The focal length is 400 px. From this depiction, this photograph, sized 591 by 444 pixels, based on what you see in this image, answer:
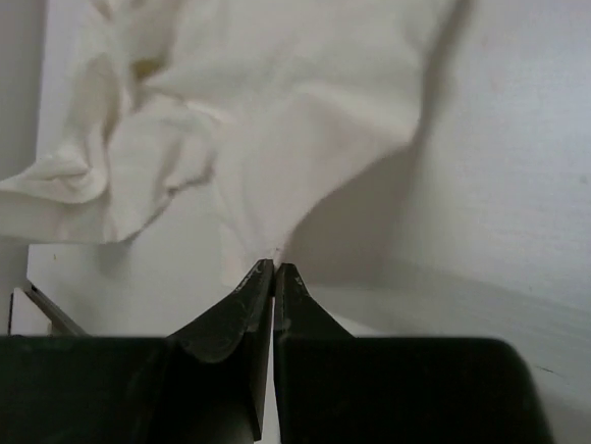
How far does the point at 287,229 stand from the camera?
27.3 centimetres

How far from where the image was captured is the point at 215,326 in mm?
87

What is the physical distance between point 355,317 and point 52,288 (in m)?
0.564

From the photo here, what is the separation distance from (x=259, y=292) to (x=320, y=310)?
22 millimetres

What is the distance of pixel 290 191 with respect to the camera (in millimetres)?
270

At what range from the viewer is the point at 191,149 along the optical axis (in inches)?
14.02

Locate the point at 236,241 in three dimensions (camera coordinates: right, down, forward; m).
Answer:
(-0.045, 0.015, 0.309)

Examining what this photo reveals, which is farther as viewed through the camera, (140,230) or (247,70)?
(140,230)

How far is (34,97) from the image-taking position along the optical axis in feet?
2.231

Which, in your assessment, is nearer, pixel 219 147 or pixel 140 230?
pixel 219 147

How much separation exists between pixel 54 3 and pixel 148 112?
41.0 cm

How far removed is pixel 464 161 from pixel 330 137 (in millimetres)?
82

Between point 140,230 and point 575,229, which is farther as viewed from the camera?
point 140,230

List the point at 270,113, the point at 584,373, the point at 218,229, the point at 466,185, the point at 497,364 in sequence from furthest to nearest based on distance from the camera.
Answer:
1. the point at 218,229
2. the point at 270,113
3. the point at 466,185
4. the point at 584,373
5. the point at 497,364

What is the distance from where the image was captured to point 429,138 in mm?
212

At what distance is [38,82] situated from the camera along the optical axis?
0.679 m

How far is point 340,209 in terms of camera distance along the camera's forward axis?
0.248 meters

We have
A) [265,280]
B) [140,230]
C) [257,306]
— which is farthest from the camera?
[140,230]

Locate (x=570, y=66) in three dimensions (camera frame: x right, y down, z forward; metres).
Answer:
(0.118, -0.066, 0.171)

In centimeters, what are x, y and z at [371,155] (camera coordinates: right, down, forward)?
(4.3, -3.8, 22.9)

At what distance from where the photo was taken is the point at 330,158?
249 mm

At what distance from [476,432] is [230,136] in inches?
12.15

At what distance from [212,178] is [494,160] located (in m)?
0.221
